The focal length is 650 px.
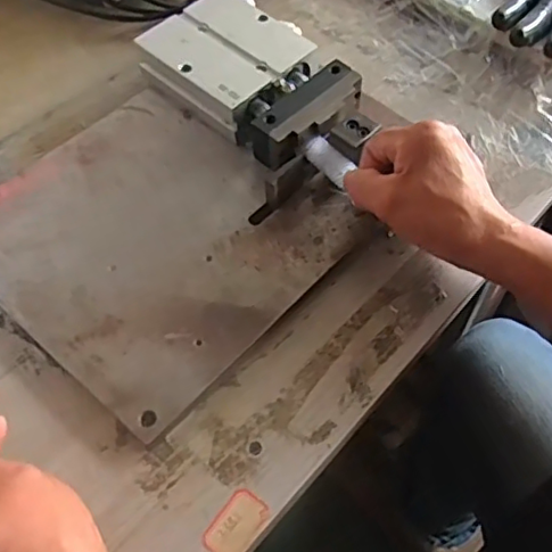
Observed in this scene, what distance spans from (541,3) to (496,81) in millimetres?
85

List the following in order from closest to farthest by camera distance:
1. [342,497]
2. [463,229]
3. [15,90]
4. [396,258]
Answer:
1. [463,229]
2. [396,258]
3. [15,90]
4. [342,497]

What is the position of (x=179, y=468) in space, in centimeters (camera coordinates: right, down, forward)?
(-5.6, 11.3, 39.3)

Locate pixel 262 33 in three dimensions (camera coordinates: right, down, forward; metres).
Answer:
(-0.010, -0.195, 0.521)

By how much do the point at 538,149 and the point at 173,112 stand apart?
300 mm

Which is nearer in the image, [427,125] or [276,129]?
[427,125]

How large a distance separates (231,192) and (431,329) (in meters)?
0.178

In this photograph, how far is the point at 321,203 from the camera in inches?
18.78

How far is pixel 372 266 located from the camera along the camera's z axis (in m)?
0.461

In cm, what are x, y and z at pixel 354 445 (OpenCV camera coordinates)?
(12.4, 26.4, 100.7)

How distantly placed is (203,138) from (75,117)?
0.116 m

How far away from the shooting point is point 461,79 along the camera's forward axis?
0.557 meters

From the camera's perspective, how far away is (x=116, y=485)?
0.388 meters

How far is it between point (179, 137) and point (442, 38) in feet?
0.855

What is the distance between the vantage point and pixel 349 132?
1.507 feet

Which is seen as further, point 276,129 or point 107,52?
point 107,52

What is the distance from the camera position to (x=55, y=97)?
567mm

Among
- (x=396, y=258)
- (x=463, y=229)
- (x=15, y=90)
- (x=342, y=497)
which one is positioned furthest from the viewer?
(x=342, y=497)

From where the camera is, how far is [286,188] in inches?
18.72

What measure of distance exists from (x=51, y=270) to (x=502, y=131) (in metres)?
0.366

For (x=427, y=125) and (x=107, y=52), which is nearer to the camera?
(x=427, y=125)

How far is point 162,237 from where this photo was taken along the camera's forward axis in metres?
0.468

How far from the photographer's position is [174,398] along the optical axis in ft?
1.327
